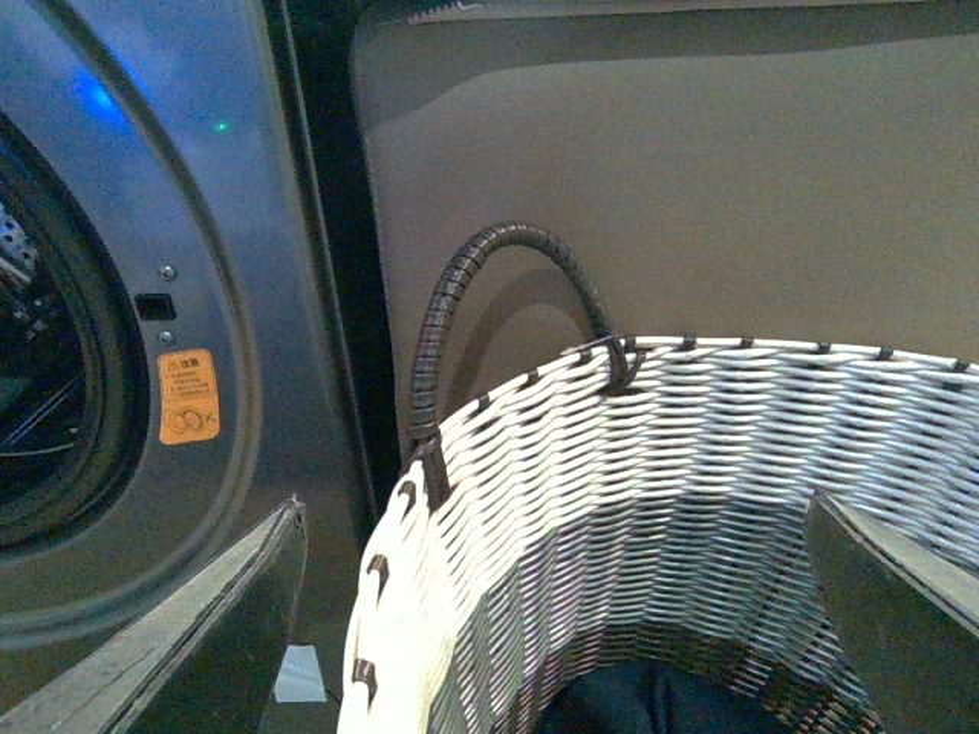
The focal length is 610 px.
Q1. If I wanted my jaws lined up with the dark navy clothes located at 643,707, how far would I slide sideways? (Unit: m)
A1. Probably 0.11 meters to the right.

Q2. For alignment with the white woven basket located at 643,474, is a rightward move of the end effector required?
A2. yes

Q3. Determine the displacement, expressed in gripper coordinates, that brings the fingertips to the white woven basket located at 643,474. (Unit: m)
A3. Move the gripper 0.09 meters to the right, 0.18 meters down and 0.23 meters forward.

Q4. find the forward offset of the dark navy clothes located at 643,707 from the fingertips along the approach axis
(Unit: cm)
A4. Approx. 20 centimeters.

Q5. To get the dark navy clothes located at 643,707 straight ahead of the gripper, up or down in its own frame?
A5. In the gripper frame, the vertical direction toward the dark navy clothes located at 643,707 is down.

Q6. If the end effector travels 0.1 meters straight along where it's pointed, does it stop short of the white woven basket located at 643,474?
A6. yes

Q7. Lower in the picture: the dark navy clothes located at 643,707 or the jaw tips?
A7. The dark navy clothes located at 643,707 is lower in the picture.

